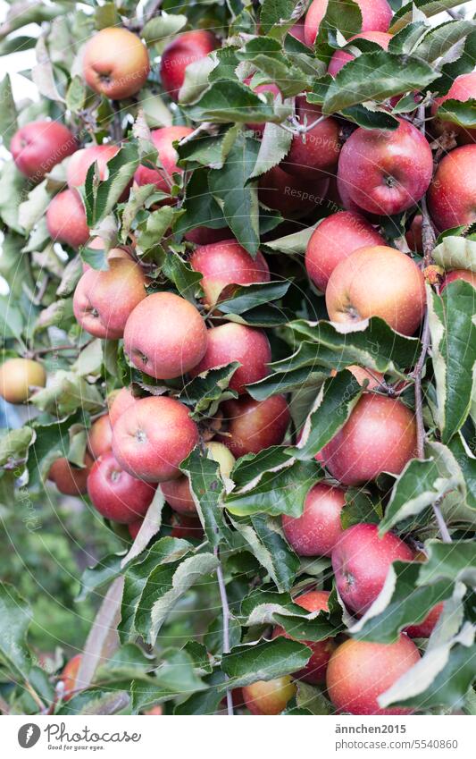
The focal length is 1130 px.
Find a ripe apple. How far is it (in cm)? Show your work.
Location: (377, 289)
Edges: (328, 282), (425, 296)
Apparent span = sqrt((425 - 328)^2 + (296 - 282)^2) = 98 px
Physical span: about 7.6 cm
Distance from the camera = focal length * physical span / apparent span = 1130 * 7.6 / 98 = 87.6 cm
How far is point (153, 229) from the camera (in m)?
0.946
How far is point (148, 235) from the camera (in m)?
0.950
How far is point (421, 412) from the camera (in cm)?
84.6
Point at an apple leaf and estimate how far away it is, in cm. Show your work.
Location: (263, 661)
Edges: (223, 670), (310, 651)
Apparent span = sqrt((310 - 223)^2 + (670 - 651)^2) = 89 px
Physical span: about 6.7 cm
Distance from the camera = focal length * physical span / apparent span = 1130 * 6.7 / 89 = 85.1 cm
